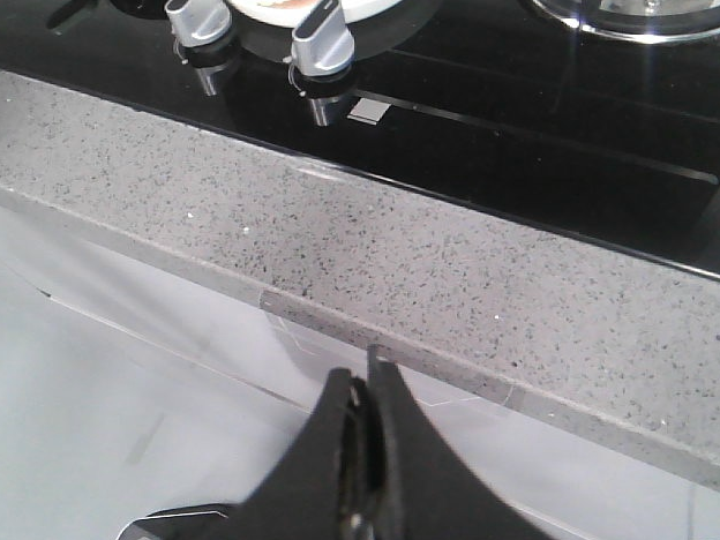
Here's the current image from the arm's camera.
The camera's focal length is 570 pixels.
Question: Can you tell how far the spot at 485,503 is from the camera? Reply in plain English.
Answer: 69mm from the camera.

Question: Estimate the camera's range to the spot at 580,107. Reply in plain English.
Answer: Its depth is about 336mm.

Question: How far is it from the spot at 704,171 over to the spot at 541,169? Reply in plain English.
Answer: About 83mm.

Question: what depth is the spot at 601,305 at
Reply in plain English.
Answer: The spot at 601,305 sits about 282mm away.

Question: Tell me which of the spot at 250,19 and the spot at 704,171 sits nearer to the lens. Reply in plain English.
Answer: The spot at 704,171 is nearer.

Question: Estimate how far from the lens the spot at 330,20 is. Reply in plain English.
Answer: Somewhere near 344mm.

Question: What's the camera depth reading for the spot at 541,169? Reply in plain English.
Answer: 318mm from the camera.

